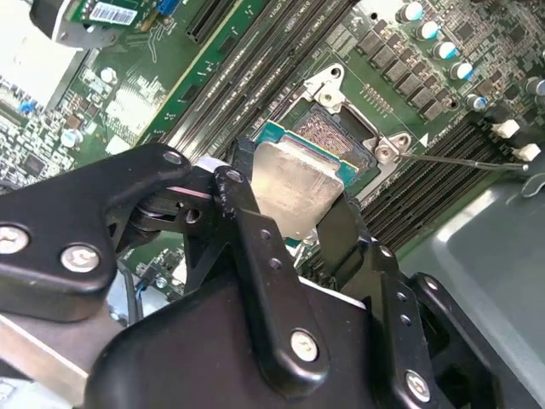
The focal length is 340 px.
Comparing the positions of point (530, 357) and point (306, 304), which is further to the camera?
point (530, 357)

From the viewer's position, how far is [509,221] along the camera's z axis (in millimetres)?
187

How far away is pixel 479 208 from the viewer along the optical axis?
20.9cm

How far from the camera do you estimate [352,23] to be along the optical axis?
17.1 centimetres

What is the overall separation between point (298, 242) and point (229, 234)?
7.9cm

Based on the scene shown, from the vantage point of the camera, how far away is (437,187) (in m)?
0.206

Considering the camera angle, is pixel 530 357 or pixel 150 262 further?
pixel 150 262

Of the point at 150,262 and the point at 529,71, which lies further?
the point at 150,262

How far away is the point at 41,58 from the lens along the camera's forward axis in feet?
0.572

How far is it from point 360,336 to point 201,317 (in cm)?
4.0

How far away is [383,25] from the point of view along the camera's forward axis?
17.2 cm

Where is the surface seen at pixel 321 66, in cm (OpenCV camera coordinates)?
(2.7, -7.3, 18.1)

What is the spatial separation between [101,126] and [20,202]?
0.493ft

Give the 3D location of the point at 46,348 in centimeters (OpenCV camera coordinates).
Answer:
(-3.6, 2.3, 5.3)

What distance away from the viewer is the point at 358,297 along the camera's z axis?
0.333 ft

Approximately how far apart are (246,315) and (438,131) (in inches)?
6.81

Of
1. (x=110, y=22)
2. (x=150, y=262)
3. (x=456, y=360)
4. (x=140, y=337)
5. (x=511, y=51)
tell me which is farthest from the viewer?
(x=150, y=262)

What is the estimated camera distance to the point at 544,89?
176 millimetres

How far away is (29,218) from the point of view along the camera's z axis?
61mm

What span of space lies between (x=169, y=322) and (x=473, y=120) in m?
0.189

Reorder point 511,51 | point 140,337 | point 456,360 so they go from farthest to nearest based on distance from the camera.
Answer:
point 511,51 > point 456,360 > point 140,337

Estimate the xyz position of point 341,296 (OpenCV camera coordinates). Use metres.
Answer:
(0.019, 0.025, 0.091)

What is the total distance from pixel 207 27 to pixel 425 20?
0.361 feet
